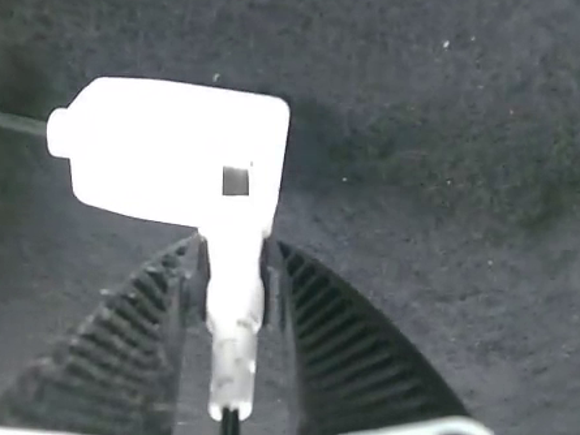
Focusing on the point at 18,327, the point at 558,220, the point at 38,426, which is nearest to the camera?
the point at 38,426

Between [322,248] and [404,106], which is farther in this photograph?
[322,248]

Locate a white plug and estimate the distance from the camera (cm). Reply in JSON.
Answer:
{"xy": [232, 324], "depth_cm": 11.8}

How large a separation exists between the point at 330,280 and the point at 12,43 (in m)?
0.093

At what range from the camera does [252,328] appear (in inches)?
4.72

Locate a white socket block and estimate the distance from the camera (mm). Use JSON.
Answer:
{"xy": [170, 154], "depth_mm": 136}

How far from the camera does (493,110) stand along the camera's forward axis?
0.138m

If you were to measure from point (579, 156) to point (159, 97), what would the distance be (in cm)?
10.1

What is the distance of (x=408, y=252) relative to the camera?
0.168 m

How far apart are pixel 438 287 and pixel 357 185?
0.144 ft

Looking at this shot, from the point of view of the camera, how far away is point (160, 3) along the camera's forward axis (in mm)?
127

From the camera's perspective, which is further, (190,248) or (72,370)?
(190,248)

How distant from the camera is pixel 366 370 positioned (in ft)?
0.299

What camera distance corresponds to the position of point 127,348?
3.56 inches

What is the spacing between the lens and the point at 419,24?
0.411ft

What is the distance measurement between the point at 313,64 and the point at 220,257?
49 millimetres

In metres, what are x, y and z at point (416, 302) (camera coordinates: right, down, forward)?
(0.038, 0.025, 0.181)

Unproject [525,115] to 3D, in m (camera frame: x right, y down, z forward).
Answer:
(0.054, -0.024, 0.138)

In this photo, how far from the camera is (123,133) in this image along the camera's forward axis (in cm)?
13.5
